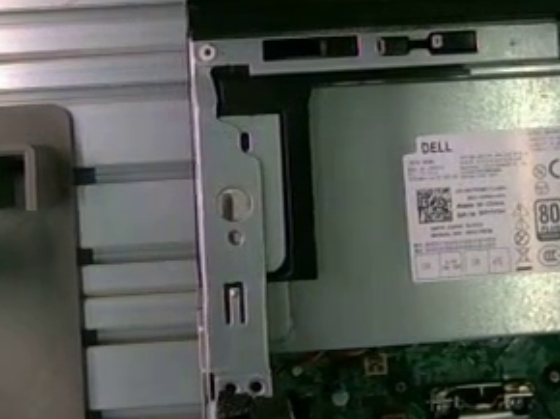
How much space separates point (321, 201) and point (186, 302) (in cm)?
17.5

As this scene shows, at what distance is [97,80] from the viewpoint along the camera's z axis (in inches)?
14.50

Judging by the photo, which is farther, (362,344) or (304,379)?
(304,379)

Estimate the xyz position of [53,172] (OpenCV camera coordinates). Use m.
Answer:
(-0.107, -0.017, 0.354)

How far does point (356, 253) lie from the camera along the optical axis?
0.741 feet

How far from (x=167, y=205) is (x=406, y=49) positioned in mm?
191

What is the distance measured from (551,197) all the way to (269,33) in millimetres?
96

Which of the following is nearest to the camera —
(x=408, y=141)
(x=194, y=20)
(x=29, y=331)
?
(x=194, y=20)

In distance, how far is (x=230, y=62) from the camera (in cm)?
20.8

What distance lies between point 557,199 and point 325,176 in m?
0.069

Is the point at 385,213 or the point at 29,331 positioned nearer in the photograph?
the point at 385,213

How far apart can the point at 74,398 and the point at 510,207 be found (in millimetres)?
238

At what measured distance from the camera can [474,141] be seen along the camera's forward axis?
227mm

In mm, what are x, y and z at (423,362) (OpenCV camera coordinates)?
(67, 71, 377)

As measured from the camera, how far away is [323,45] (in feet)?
0.692

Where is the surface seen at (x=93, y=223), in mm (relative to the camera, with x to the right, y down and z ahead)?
(-92, 7, 373)

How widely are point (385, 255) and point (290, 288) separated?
0.029 m

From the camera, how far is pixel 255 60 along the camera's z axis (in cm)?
20.9

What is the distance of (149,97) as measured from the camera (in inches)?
14.62

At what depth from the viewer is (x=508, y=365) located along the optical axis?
1.255ft

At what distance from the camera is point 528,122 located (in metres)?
0.229

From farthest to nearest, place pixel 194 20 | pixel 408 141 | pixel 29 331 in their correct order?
1. pixel 29 331
2. pixel 408 141
3. pixel 194 20
